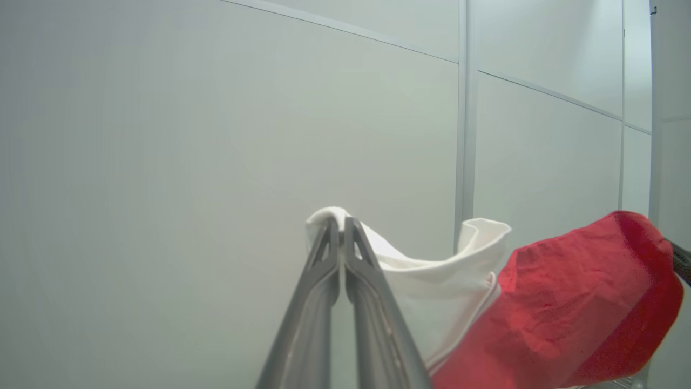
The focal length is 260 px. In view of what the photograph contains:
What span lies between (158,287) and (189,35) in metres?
0.42

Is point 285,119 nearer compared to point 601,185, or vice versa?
point 285,119

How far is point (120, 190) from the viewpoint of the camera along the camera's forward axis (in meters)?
0.40

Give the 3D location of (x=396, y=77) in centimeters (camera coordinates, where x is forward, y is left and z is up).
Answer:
(53.8, -10.5, 26.5)

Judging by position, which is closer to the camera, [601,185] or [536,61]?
[536,61]

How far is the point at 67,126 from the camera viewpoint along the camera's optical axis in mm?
368

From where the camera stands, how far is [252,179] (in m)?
0.47

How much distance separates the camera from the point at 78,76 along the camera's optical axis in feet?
1.20

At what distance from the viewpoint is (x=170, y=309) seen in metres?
0.45

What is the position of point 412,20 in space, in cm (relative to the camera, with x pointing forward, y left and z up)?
(54.0, -14.0, 38.8)

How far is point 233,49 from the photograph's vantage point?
43.4cm

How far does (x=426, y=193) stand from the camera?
0.59m

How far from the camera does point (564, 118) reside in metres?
0.75

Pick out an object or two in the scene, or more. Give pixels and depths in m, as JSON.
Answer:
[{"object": "pale wall panels", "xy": [216, 135], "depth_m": 0.440}]

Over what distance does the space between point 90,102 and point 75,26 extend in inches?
4.49

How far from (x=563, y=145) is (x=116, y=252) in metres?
1.09

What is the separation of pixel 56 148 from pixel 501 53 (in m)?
0.90

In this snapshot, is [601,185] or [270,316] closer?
[270,316]
